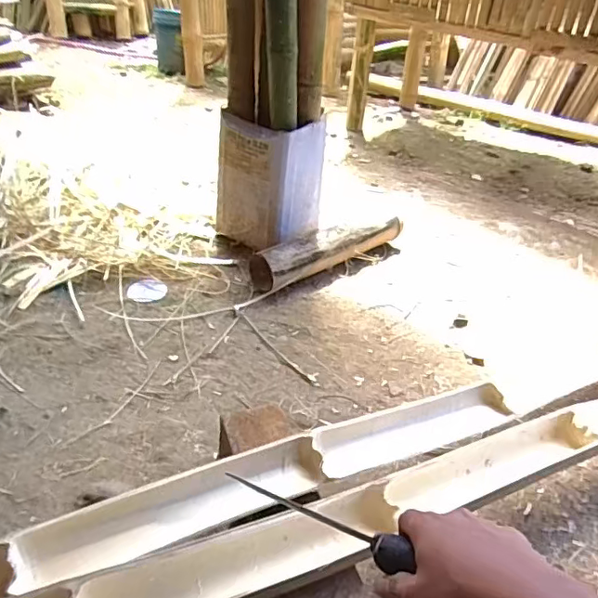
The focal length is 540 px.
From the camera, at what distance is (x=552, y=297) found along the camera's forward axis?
140.8 centimetres

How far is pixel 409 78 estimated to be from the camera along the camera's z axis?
2588mm

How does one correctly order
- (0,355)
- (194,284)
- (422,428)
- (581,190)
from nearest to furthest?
(422,428), (0,355), (194,284), (581,190)

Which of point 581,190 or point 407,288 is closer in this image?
point 407,288

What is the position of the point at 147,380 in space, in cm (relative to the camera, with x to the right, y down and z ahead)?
(-30.1, 16.1, 106.3)

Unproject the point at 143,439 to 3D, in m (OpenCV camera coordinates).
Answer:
(-0.273, 0.246, 0.938)

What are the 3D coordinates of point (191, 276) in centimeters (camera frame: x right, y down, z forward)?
(-27.1, -5.8, 135.3)

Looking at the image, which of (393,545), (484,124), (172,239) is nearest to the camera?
(393,545)

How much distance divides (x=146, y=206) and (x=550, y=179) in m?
1.585

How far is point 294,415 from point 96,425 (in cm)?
35.6

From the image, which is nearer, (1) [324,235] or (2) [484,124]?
(1) [324,235]

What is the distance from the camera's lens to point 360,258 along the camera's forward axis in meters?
1.477

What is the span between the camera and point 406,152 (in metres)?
2.231

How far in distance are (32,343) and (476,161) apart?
71.94 inches

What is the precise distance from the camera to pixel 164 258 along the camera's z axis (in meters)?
1.380

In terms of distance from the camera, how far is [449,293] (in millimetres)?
1387

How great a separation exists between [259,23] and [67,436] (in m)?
0.998

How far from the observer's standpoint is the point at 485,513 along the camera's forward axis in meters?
0.885

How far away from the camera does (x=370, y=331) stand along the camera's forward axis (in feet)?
4.022

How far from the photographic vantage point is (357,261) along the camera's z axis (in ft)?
4.809

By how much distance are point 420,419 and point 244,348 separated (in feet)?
1.338

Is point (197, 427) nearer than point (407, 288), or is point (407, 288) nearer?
point (197, 427)

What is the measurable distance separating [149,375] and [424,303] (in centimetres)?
68.0
